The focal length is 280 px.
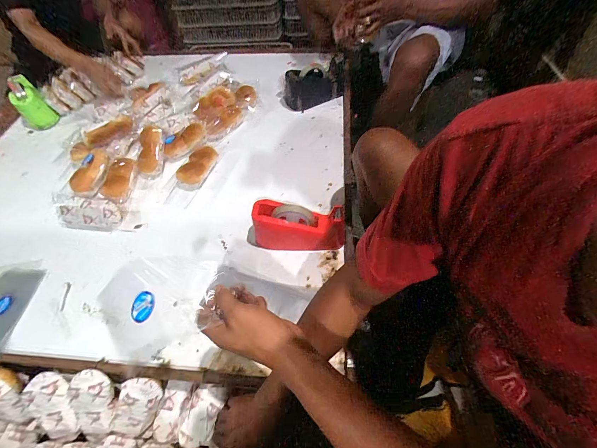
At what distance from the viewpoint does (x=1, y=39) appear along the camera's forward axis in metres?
1.361

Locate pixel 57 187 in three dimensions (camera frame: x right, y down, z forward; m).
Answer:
(-0.713, -0.108, 0.823)

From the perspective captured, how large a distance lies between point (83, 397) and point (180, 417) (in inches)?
6.90

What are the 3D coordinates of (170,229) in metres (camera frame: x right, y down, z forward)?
(-0.333, 0.015, 0.721)

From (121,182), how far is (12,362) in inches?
18.09

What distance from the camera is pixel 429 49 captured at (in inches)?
33.12

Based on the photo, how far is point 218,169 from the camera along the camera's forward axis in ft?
2.730

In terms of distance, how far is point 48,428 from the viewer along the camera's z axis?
515 millimetres

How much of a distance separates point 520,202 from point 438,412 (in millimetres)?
311

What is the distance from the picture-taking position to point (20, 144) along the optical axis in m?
1.001

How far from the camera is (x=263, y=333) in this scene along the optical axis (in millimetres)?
283

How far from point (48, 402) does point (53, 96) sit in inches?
42.19

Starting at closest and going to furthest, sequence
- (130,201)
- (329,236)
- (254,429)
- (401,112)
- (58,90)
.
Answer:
(254,429), (329,236), (130,201), (401,112), (58,90)

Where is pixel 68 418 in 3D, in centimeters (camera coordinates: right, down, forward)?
(-43.2, 36.4, 52.2)

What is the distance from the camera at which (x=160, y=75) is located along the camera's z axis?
48.74 inches

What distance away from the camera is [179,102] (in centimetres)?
101.5

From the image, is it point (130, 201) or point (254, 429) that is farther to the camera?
point (130, 201)

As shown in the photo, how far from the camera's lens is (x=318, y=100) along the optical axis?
107.6 centimetres

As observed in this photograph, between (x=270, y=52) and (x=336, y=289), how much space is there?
4.153 ft

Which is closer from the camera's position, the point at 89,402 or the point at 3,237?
the point at 89,402

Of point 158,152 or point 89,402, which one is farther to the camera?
point 158,152

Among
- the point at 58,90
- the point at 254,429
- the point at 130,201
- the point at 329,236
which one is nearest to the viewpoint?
the point at 254,429

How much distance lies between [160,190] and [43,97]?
720 mm
